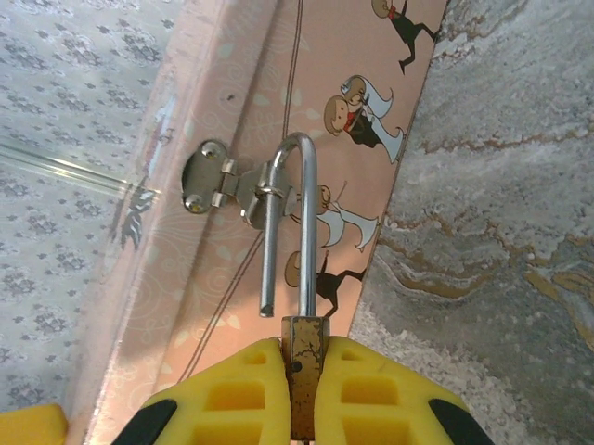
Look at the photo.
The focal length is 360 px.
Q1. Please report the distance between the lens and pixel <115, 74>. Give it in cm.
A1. Somewhere near 52.5 cm.

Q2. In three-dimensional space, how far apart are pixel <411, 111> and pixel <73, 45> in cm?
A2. Looks like 52.1 cm.

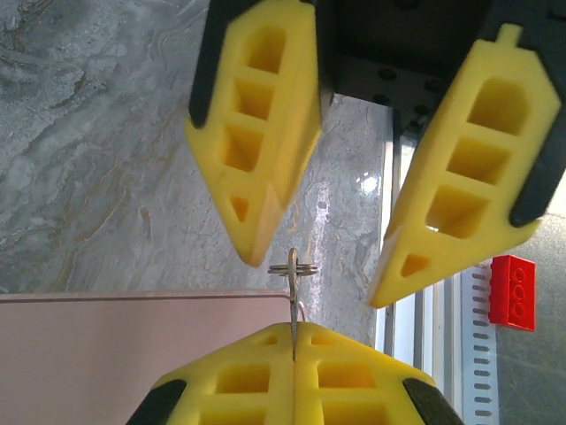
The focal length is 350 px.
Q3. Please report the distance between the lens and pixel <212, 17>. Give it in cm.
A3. Somewhere near 8.2 cm.

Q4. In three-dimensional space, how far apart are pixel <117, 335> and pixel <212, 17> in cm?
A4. Looks like 14.8 cm.

